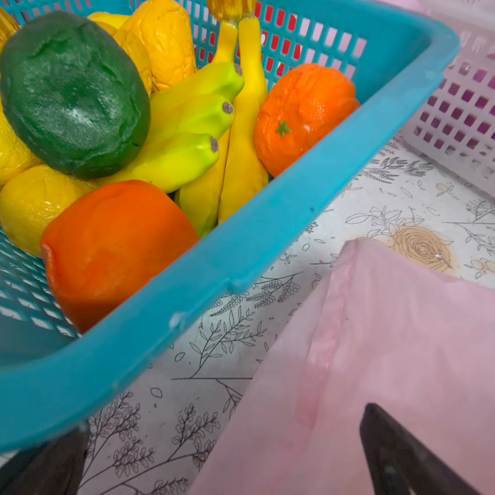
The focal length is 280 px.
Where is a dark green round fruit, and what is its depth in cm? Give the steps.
Position in the image: (74, 97)
Edge pixels: (23, 142), (124, 50)
Span in the image = sqrt((124 - 23)^2 + (142 - 50)^2) = 137 px
True span: about 6.5 cm
Depth = focal length * true span / span in the image = 280 * 6.5 / 137 = 13.3 cm
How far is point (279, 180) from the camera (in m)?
0.083
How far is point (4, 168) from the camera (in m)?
0.150
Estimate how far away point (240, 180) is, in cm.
17.9
